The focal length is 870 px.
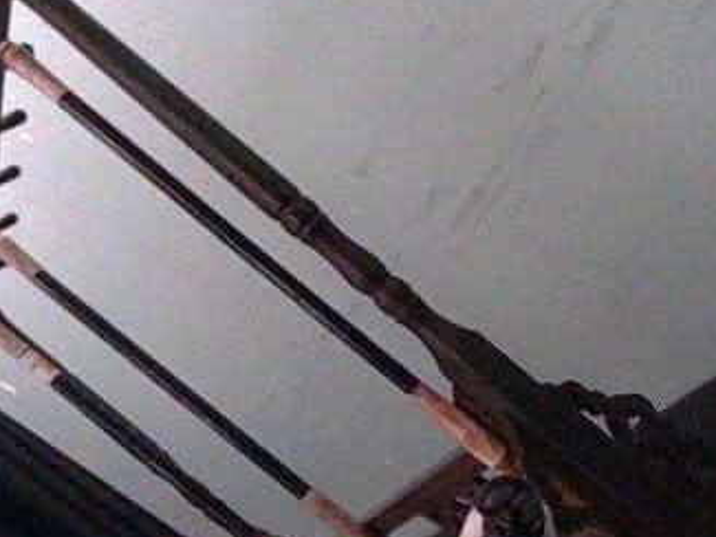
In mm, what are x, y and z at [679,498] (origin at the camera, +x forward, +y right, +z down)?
(291, 112, 81)

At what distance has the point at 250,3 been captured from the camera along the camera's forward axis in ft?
1.481

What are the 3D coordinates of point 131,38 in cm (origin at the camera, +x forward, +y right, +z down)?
(52.0, -12.9, -13.3)

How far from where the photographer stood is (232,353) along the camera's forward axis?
28.42 inches

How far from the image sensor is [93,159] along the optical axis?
2.090ft

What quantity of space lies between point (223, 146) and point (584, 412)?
0.501 feet

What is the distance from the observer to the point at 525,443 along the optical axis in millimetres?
280

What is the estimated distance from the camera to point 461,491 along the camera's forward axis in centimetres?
33.8

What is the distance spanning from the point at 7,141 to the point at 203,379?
0.830ft

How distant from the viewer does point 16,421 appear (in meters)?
1.168

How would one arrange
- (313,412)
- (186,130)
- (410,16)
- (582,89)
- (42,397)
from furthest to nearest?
1. (42,397)
2. (313,412)
3. (410,16)
4. (582,89)
5. (186,130)

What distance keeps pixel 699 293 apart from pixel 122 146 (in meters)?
0.274

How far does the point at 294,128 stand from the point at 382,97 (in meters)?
0.072

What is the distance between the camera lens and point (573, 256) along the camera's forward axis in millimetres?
443

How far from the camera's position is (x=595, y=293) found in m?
0.451

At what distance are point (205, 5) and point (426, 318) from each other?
0.261 meters

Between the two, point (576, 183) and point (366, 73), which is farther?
point (366, 73)

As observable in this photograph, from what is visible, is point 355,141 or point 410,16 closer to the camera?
point 410,16

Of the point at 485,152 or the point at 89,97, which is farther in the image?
the point at 89,97

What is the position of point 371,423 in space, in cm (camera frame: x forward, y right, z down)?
(67.4, 1.1, 12.1)

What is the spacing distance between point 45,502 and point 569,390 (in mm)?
989

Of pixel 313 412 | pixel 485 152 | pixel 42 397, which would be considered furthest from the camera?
pixel 42 397

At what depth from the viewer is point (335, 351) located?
2.073ft
